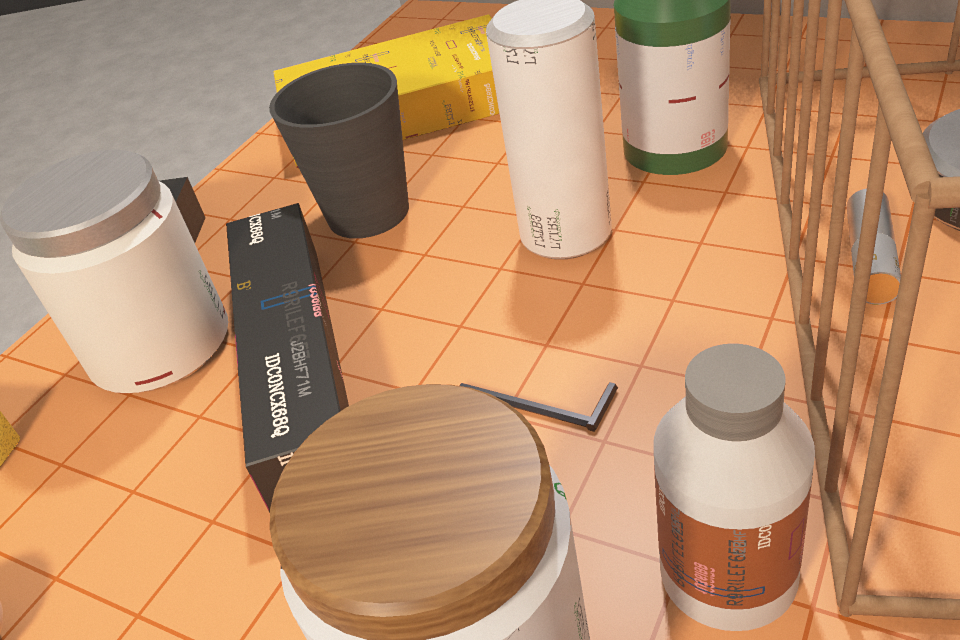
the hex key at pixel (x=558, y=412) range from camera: 41.8 cm
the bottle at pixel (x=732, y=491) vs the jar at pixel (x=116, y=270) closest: the bottle
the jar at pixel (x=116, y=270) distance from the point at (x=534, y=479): 29.1 cm
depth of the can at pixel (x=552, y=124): 44.8 cm
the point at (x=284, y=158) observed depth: 64.8 cm
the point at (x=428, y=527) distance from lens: 20.7 cm
